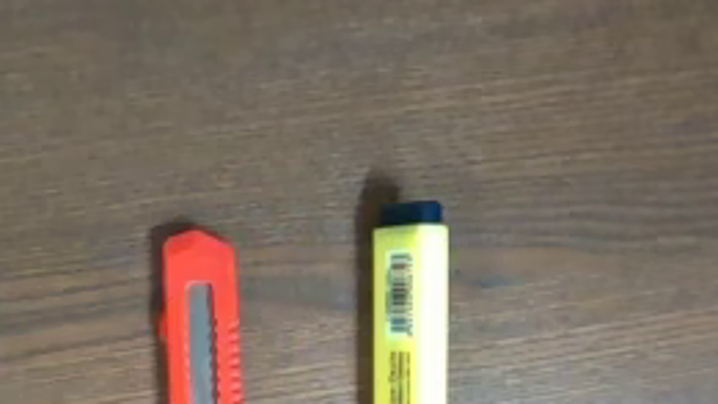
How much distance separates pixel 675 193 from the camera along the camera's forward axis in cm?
34.7

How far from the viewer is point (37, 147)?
0.295 metres

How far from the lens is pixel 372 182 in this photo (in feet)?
1.052

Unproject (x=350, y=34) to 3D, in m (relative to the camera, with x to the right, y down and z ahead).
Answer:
(-0.004, -0.059, 0.327)

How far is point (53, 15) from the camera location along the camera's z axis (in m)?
0.303

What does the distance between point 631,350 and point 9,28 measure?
0.246 m

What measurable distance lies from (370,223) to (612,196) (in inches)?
3.52

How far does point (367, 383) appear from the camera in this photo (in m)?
0.309

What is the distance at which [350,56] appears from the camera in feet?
1.070

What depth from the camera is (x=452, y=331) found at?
0.320 metres

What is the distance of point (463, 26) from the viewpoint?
0.338 meters

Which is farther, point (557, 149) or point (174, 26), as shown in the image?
point (557, 149)

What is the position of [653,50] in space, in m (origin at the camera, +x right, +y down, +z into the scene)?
(0.105, -0.054, 0.354)

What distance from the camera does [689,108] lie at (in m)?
0.353

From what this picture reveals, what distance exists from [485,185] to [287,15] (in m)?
0.092

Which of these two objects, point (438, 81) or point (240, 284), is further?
point (438, 81)

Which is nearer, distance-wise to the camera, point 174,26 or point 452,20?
point 174,26

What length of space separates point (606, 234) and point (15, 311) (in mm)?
210

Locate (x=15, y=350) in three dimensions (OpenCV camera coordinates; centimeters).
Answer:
(-11.5, 4.9, 28.2)

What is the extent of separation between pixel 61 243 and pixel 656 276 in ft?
0.694

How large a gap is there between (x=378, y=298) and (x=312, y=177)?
0.159 ft
